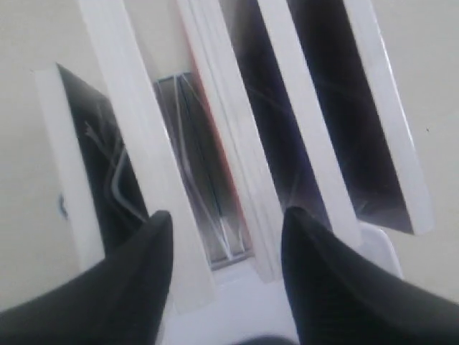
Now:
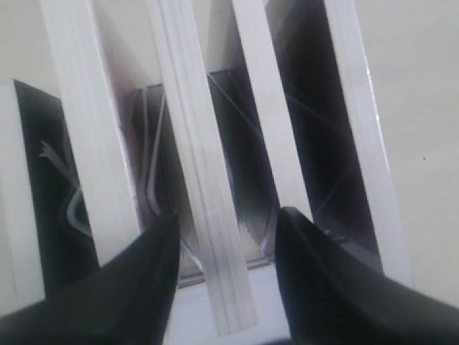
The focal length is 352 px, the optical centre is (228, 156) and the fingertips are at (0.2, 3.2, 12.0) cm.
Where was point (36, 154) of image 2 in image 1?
[82, 134]
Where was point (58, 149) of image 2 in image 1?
[95, 128]
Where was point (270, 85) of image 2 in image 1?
[298, 69]
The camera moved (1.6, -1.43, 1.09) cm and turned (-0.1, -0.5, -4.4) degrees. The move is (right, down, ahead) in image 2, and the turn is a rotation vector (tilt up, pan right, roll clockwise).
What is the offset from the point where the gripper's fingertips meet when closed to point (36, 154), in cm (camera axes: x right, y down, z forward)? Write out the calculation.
In image 1: (82, 134)
Lens distortion: small
Without the rotation = (82, 134) rotated by (0.1, 0.5, 4.4) degrees = (88, 122)
Disparity in x = 88 - 36 = 52 px
Pixels from centre = 88 - 228 = -140 px
Depth = (focal length * move right - pixels from centre * move ahead) / disparity = (352 * 1.6 - (-140) * 1.09) / 52 = (563.2 - (-152.6)) / 52 = 715.8 / 52 = 13.8 cm
Right of the camera = (x - centre x) * depth / focal length = (36 - 228) * 13.8 / 352 = -7.5 cm
Down from the camera = (y - centre y) * depth / focal length = (154 - 156) * 13.8 / 352 = -0.1 cm
From the fingertips = (right, down, depth) - fingertips = (-7.5, -0.1, 13.8) - (0.2, 3.2, 12.0) = (-7.7, -3.3, 1.8) cm
Would the fingertips close on that exact spot? no
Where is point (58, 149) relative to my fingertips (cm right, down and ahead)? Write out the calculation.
In image 1: (95, 128)
Lens distortion: small
Without the rotation = (95, 128) rotated by (0.1, 0.5, 4.4) degrees = (101, 118)
Disparity in x = 101 - 58 = 43 px
Pixels from centre = 101 - 228 = -127 px
Depth = (focal length * move right - pixels from centre * move ahead) / disparity = (352 * 1.6 - (-127) * 1.09) / 43 = (563.2 - (-138.43)) / 43 = 701.63 / 43 = 16.3 cm
Right of the camera = (x - centre x) * depth / focal length = (58 - 228) * 16.3 / 352 = -7.9 cm
Down from the camera = (y - centre y) * depth / focal length = (149 - 156) * 16.3 / 352 = -0.3 cm
From the fingertips = (right, down, depth) - fingertips = (-7.9, -0.3, 16.3) - (0.2, 3.2, 12.0) = (-8.1, -3.5, 4.3) cm
Would the fingertips close on that exact spot? no
